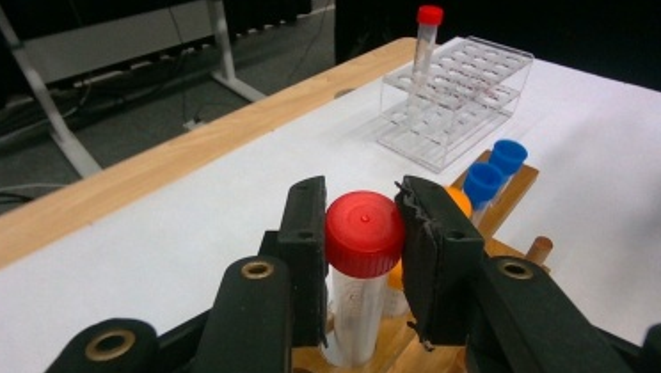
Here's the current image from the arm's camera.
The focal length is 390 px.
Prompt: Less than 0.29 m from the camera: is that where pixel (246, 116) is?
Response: no

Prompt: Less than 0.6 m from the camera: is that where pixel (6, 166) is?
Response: no

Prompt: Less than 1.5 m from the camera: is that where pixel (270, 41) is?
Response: no

